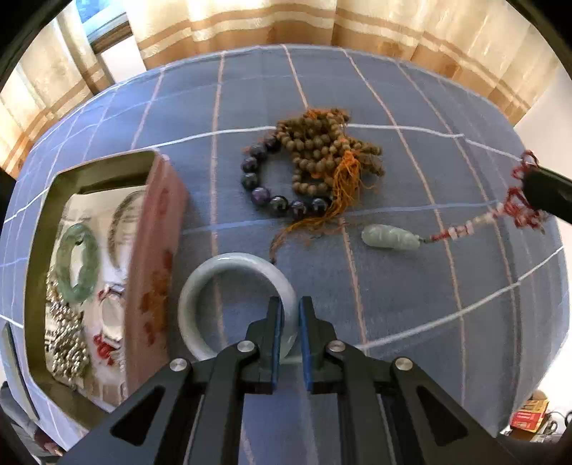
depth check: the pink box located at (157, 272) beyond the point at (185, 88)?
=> Nope.
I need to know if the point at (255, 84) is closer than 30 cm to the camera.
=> Yep.
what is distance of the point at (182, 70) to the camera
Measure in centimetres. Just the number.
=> 20.1
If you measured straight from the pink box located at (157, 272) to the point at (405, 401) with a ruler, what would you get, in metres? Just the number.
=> 0.137
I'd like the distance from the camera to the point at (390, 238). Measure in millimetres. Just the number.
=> 140
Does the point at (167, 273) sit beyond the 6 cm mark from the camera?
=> Yep.
